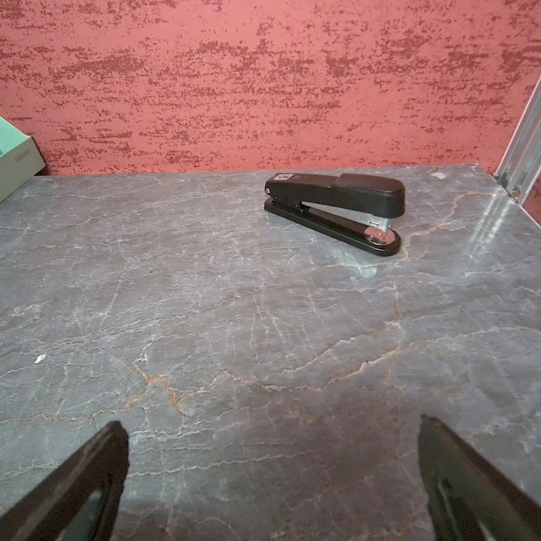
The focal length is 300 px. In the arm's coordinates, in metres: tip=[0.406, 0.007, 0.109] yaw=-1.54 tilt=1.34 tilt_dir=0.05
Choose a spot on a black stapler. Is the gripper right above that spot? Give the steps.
Black stapler: pixel (336, 210)
Going straight down, the gripper lands at: (279, 522)
Offset right in the picture ≈ 0.066 m
Offset up in the picture ≈ 0.238 m
Picture right, in the arm's axes = (cos(yaw), sin(yaw)) = (cos(-1.54), sin(-1.54)) = (0.031, -1.000)
Picture up, in the arm's axes = (-sin(yaw), cos(yaw)) = (1.000, 0.031)
Move = offset right × picture right + offset up × picture up = 0.066 × (0.031, -1.000) + 0.238 × (1.000, 0.031) = (0.240, -0.059) m
Target = tip + move = (0.406, 0.007) + (0.240, -0.059) = (0.646, -0.052) m
Length of the move = √(0.240² + (-0.059)²) = 0.247 m
Lined up (within 0.02 m)? 0.247 ≥ 0.02, so no
